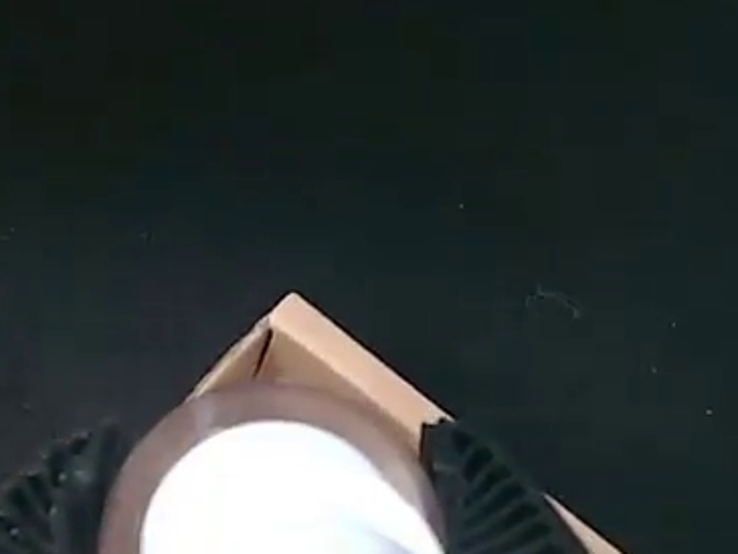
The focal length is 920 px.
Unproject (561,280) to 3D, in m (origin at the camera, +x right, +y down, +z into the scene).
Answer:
(0.042, 0.001, 0.212)

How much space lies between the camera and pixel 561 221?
217 mm

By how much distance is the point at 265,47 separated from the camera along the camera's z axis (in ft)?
0.727

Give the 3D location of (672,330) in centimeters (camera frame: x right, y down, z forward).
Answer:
(6.6, 1.2, 21.2)

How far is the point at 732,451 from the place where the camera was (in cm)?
20.4

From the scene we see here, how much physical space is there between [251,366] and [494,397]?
0.068 meters

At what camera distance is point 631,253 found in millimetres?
217

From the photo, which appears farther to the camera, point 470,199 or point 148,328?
point 470,199

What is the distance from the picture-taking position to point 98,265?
196mm

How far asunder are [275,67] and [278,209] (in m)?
0.037

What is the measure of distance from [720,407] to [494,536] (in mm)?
116

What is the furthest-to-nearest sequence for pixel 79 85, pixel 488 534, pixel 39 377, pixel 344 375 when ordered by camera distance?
1. pixel 79 85
2. pixel 39 377
3. pixel 344 375
4. pixel 488 534

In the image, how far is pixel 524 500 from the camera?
0.113 metres

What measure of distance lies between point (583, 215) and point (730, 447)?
0.194ft

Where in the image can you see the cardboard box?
(431, 413)

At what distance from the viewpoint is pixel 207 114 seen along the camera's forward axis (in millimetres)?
213

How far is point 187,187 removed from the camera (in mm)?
206

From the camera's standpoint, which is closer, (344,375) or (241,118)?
(344,375)
